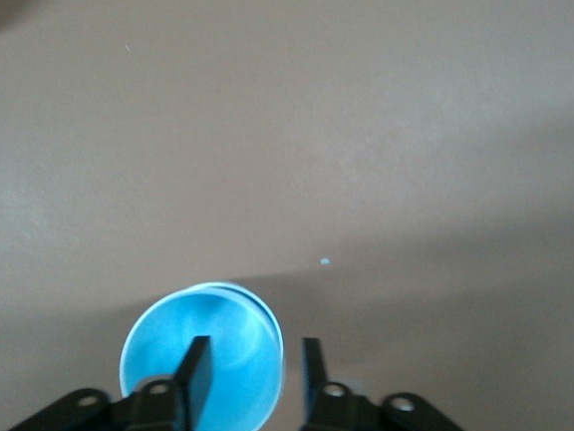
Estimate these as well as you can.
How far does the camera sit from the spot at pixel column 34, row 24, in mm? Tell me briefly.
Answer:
284 millimetres, roughly.
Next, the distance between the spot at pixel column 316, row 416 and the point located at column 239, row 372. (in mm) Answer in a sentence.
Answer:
I'd say 129 millimetres.
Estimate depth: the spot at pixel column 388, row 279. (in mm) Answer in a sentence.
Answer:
Its depth is about 310 millimetres.
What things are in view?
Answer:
Blue cup, black gripper fingers, tiny blue speck, greyish surface
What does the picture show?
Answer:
A black two-fingered gripper is over a plain greyish surface, with a light blue cup between or beside its fingers and a tiny blue speck nearby.
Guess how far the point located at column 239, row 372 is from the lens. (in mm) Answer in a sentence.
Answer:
The depth is 219 millimetres.
